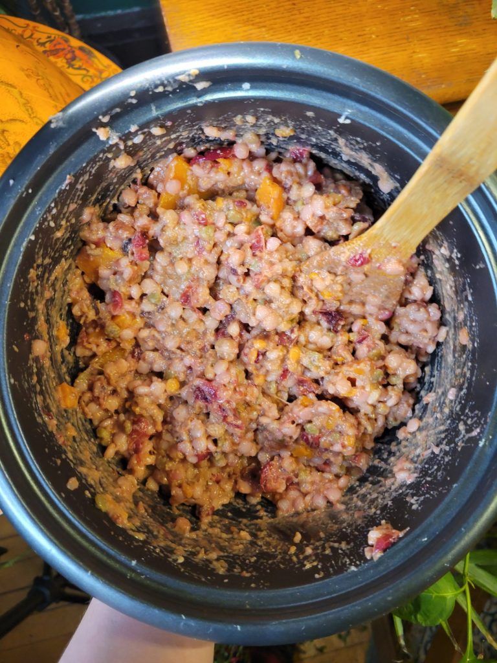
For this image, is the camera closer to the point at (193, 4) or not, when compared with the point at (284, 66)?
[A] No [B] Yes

[A]

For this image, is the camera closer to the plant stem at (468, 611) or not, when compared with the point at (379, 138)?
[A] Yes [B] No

[B]

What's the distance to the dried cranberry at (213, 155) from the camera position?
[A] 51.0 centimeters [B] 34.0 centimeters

[A]

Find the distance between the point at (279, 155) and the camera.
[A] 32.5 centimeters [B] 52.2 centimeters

[B]

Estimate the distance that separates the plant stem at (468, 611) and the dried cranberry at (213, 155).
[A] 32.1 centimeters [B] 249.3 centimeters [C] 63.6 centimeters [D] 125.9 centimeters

[A]

